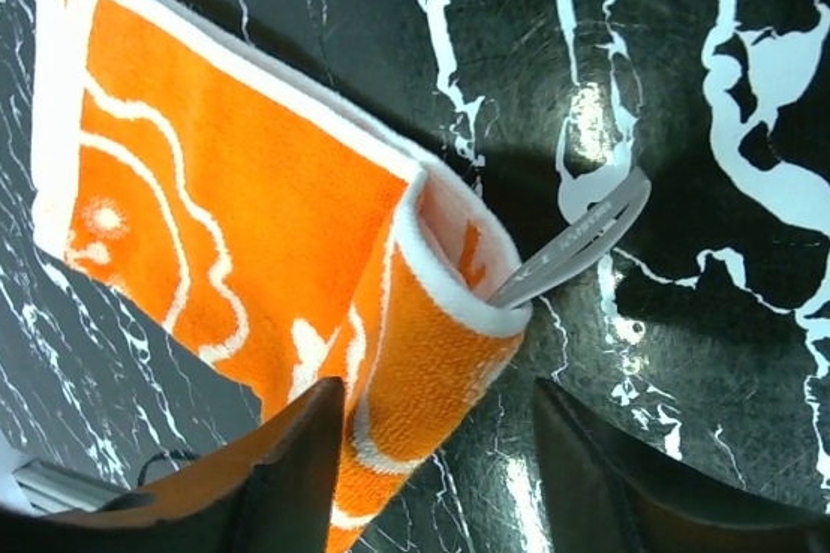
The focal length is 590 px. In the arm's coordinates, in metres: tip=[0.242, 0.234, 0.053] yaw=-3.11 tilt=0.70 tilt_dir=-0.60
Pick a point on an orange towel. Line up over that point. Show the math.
Orange towel: at (292, 239)
Where the gripper would land: (436, 393)
Error right in the picture ≈ -0.076 m
Error up in the picture ≈ 0.018 m
Picture right, in the arm's axes = (cos(yaw), sin(yaw)) = (cos(-3.11), sin(-3.11)) = (-1.000, -0.032)
Picture up, in the arm's axes = (-sin(yaw), cos(yaw)) = (0.032, -1.000)
Move = error right × picture right + error up × picture up = -0.076 × (-1.000, -0.032) + 0.018 × (0.032, -1.000) = (0.077, -0.016) m
Target = tip + move = (0.242, 0.234) + (0.077, -0.016) = (0.319, 0.218) m
Distance to move = √(0.077² + (-0.016)²) = 0.079 m
Lined up before moving (within 0.02 m)? 0.079 ≥ 0.02, so no
